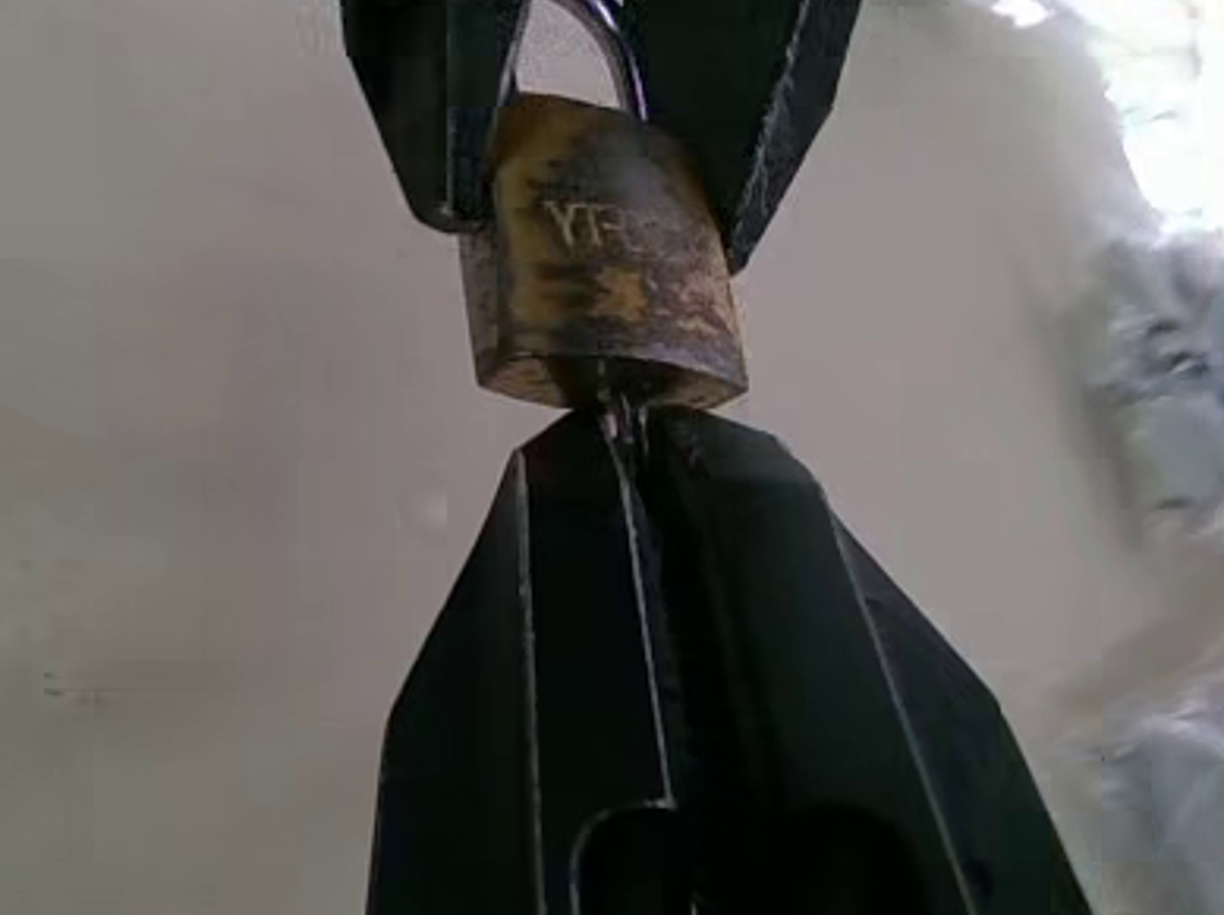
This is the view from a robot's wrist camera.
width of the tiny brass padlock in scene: 0.020 metres.
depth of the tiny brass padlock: 0.090 metres.
